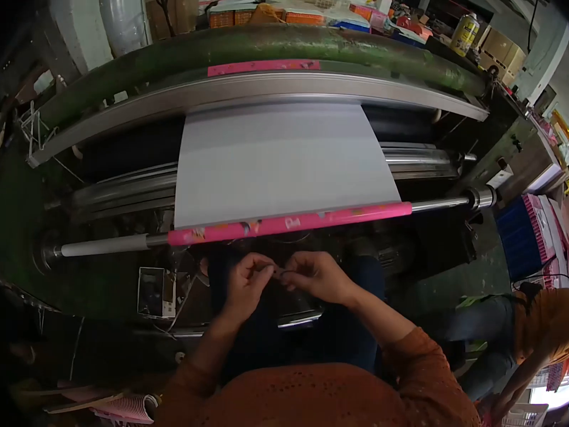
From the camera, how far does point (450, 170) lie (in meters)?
0.496

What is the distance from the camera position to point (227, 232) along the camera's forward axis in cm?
35.2

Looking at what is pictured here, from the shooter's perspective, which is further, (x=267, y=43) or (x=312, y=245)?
(x=312, y=245)

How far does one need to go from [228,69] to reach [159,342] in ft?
4.352

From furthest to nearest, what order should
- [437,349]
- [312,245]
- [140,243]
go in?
[312,245]
[140,243]
[437,349]

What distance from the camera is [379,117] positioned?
516 millimetres

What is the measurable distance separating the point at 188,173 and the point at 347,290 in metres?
0.366

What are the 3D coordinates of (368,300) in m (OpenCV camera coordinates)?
(0.126, 0.132, 0.293)

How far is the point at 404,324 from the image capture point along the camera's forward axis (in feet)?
0.935

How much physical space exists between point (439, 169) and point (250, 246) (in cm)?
84.4

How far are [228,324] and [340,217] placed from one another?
0.260 metres

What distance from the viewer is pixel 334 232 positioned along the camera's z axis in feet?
3.331

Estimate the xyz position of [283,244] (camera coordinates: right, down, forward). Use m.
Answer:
(-0.004, 0.149, 1.043)

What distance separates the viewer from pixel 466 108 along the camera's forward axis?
14.68 inches

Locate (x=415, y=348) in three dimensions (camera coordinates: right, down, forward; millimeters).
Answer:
(204, 214, 249)

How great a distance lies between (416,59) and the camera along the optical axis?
30.2 cm

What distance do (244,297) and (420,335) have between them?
304 millimetres

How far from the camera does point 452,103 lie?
1.278 feet

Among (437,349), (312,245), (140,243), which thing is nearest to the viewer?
(437,349)

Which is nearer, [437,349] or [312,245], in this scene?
[437,349]

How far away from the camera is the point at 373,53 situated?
300mm

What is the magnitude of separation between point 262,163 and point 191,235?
0.195 m

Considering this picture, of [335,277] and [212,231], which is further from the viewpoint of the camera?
[212,231]
